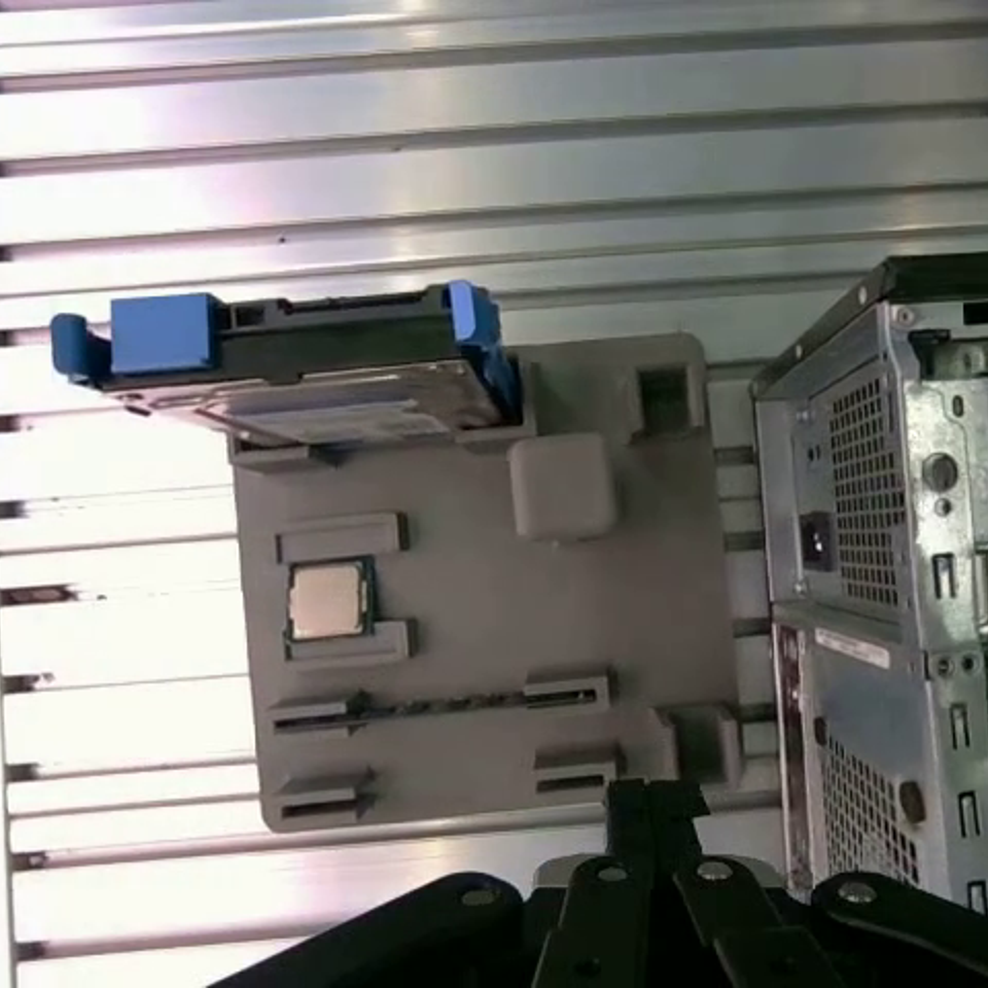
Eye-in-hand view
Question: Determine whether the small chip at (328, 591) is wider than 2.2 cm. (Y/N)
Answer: Y

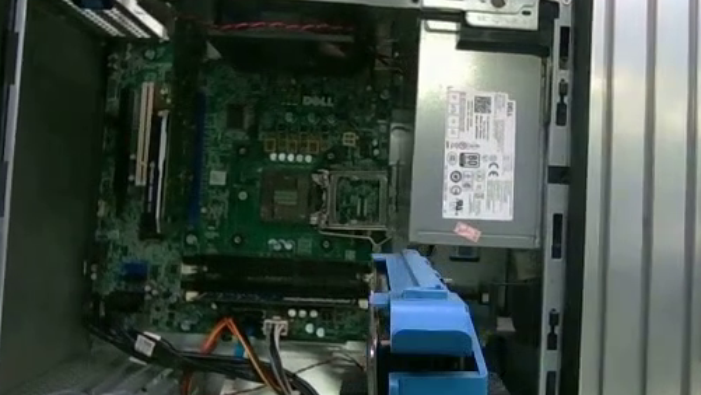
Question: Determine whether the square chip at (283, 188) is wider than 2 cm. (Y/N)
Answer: Y

